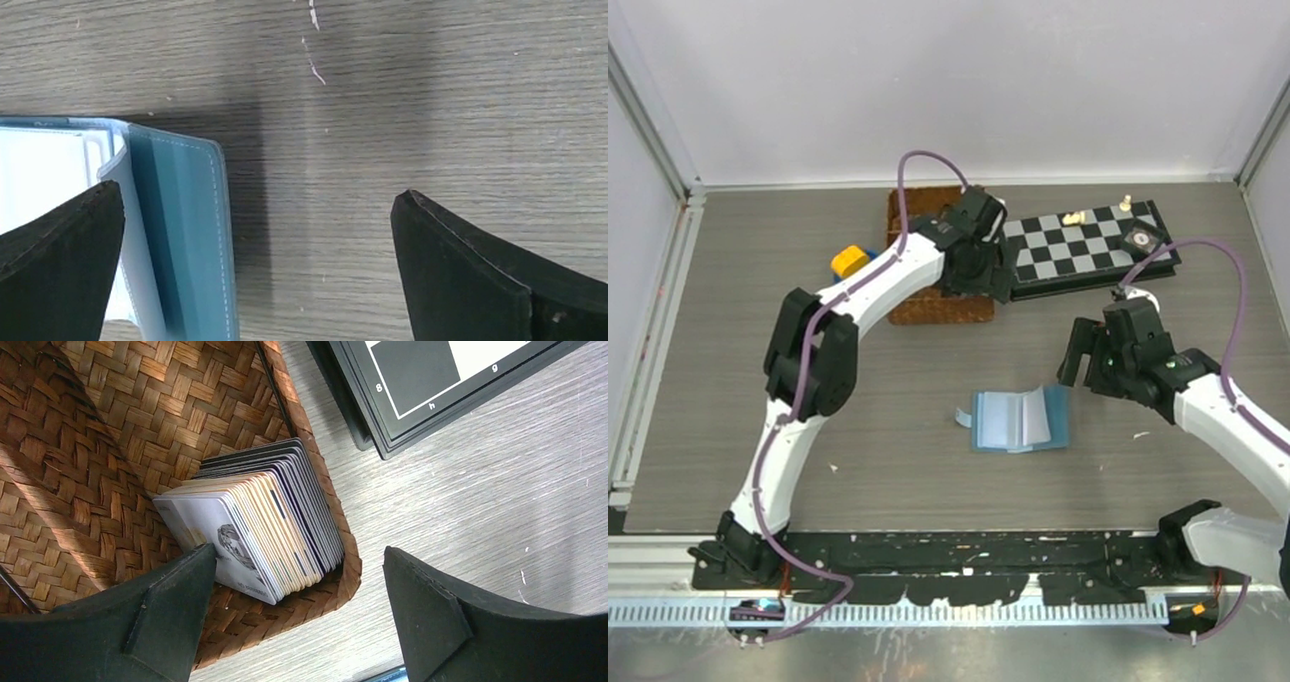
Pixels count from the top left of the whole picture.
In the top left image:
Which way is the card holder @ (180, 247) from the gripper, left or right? Left for the card holder @ (180, 247).
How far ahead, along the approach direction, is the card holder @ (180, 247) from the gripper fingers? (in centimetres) 1.5 centimetres.
